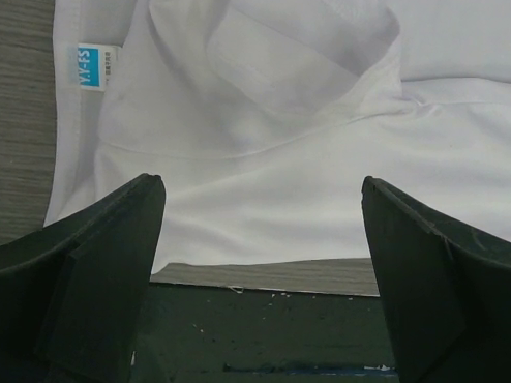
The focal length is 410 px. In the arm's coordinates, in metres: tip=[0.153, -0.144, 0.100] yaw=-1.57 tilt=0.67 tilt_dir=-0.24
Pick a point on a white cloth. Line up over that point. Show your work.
White cloth: pixel (319, 37)
Going straight down, the gripper lands at: (234, 135)
Gap right in the picture ~ 0.049 m
Gap up in the picture ~ 0.055 m
Picture right, in the arm's axes = (cos(yaw), sin(yaw)) = (cos(-1.57), sin(-1.57)) = (0.001, -1.000)
Picture up, in the arm's axes = (-sin(yaw), cos(yaw)) = (1.000, 0.001)
Move = gap right * picture right + gap up * picture up = 0.049 * (0.001, -1.000) + 0.055 * (1.000, 0.001) = (0.055, -0.049) m
Target = tip + move = (0.153, -0.144) + (0.055, -0.049) = (0.208, -0.193) m
Distance to move = sqrt(0.055**2 + (-0.049)**2) = 0.074 m
Lined up before moving (within 0.02 m)? 0.074 >= 0.02, so no
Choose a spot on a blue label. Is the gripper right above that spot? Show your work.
Blue label: pixel (87, 55)
Going straight down, the gripper lands at: (234, 135)
Gap right in the picture ~ -0.075 m
Gap up in the picture ~ 0.046 m
Picture right, in the arm's axes = (cos(yaw), sin(yaw)) = (cos(-1.57), sin(-1.57)) = (0.001, -1.000)
Picture up, in the arm's axes = (-sin(yaw), cos(yaw)) = (1.000, 0.001)
Move = gap right * picture right + gap up * picture up = -0.075 * (0.001, -1.000) + 0.046 * (1.000, 0.001) = (0.046, 0.075) m
Target = tip + move = (0.153, -0.144) + (0.046, 0.075) = (0.199, -0.069) m
Distance to move = sqrt(0.046**2 + 0.075**2) = 0.088 m
Lined up (within 0.02 m)? 0.088 >= 0.02, so no
